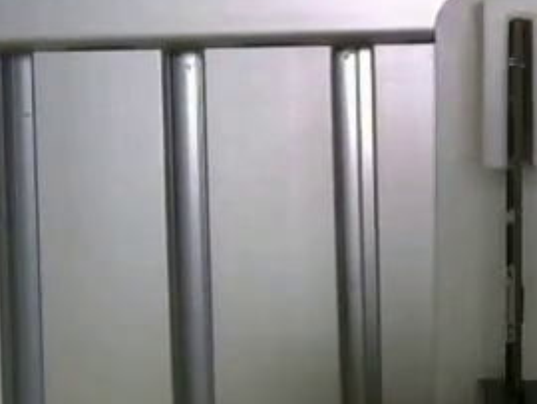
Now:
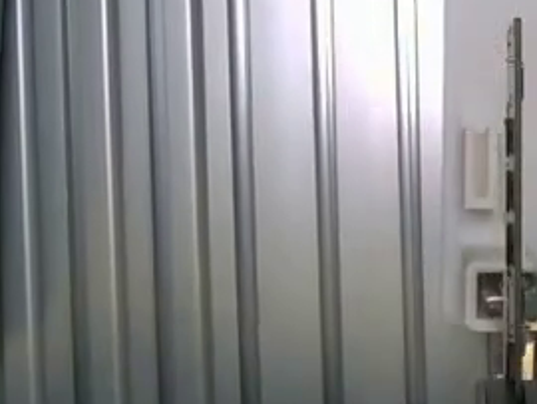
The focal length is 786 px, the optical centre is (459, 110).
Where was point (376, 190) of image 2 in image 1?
out of view
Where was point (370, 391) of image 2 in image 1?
out of view
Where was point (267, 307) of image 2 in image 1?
out of view
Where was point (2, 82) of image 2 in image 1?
out of view
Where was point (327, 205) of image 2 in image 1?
out of view
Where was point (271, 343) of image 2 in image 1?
out of view
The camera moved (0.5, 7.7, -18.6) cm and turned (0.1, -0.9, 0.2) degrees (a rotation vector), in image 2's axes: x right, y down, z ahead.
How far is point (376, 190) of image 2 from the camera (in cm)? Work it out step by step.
Same point in image 1: out of view, so can't triangulate
Estimated depth ≈ 37.3 cm
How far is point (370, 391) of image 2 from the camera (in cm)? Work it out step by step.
Same point in image 1: out of view, so can't triangulate
Estimated depth ≈ 37.2 cm
